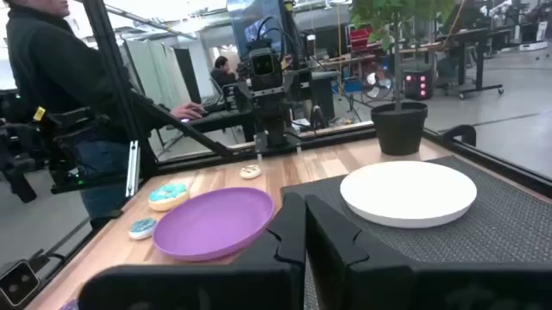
Seen from the camera, which is farther off, the spot at (206, 185) or the spot at (476, 153)? Tell me briefly.
Answer:
the spot at (206, 185)
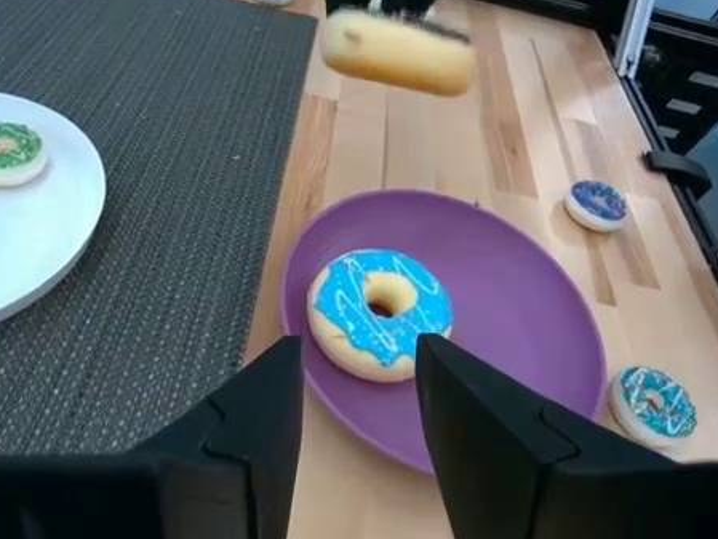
Seen from the camera, which is farther off, the spot at (351, 515) or the spot at (618, 440)? Tell me briefly.
Answer:
the spot at (351, 515)
